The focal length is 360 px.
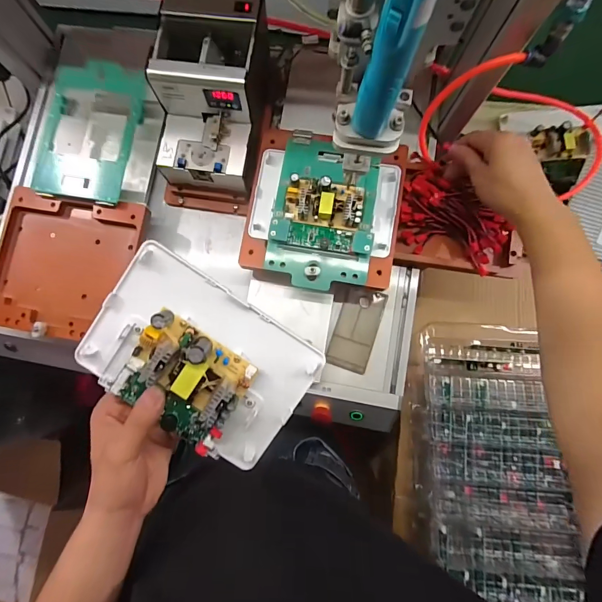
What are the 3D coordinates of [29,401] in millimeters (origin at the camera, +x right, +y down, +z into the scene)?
(-611, 225, 767)

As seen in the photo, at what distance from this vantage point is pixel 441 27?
28.4cm

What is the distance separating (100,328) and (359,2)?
32.2 centimetres

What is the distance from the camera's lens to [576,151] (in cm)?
67.4

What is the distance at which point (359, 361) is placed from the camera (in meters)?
0.523

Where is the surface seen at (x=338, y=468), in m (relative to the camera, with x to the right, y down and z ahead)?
(0.056, 0.266, 0.583)

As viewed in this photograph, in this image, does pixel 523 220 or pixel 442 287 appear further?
pixel 442 287

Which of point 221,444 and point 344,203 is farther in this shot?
point 344,203

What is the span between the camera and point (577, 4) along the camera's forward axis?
0.359 m

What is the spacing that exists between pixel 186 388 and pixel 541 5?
47.7cm

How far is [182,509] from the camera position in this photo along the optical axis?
1.376 ft

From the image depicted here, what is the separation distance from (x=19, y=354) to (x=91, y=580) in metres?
0.410

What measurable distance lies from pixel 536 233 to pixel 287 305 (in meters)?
0.297

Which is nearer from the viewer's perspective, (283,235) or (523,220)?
(523,220)

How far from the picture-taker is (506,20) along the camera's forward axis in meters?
0.388

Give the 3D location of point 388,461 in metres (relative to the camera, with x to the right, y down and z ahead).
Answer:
(0.143, 0.268, 0.621)

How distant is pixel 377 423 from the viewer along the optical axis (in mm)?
528

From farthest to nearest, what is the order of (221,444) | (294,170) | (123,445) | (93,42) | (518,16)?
(93,42) → (294,170) → (518,16) → (221,444) → (123,445)

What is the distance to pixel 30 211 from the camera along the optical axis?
19.17 inches

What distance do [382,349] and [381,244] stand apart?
0.150 metres

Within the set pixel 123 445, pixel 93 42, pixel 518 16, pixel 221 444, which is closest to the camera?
pixel 123 445

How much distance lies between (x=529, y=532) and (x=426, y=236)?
1.302 feet

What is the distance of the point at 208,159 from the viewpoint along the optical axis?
47.6 centimetres
